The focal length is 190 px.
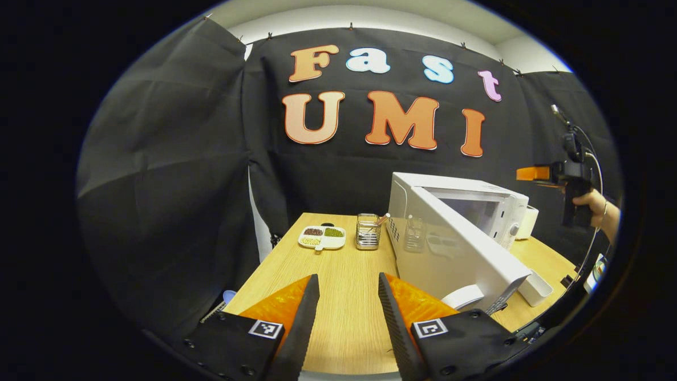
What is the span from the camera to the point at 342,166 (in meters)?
0.893

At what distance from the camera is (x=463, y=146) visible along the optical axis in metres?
0.781

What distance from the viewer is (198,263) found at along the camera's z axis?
57.3 centimetres

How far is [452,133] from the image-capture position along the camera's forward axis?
77.2cm

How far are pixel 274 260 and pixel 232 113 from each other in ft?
3.053

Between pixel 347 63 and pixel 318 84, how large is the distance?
21.2cm

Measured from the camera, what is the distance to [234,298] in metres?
0.273

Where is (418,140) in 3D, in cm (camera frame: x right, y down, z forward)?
(38.4, -28.0, 79.8)

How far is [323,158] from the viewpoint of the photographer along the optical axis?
901mm

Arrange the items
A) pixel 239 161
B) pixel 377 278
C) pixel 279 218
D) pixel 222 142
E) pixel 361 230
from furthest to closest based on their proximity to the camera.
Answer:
pixel 279 218 > pixel 239 161 > pixel 222 142 > pixel 361 230 > pixel 377 278

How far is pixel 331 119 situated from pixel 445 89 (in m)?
0.660

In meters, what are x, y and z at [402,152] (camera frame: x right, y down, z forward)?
(0.306, -0.210, 0.826)

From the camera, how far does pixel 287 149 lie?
0.931 m

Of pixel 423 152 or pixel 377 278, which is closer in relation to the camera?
pixel 377 278

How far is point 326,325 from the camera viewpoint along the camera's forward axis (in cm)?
24.4

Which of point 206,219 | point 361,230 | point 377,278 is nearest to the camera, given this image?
point 377,278

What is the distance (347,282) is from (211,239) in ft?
2.276

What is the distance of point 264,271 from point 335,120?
30.56 inches

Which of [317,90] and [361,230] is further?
[317,90]

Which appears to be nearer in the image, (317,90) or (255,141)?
(317,90)

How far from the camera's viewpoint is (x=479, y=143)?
2.515ft

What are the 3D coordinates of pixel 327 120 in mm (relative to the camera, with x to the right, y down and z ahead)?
(-58, -391, 840)

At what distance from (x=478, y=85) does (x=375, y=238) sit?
117.5 cm
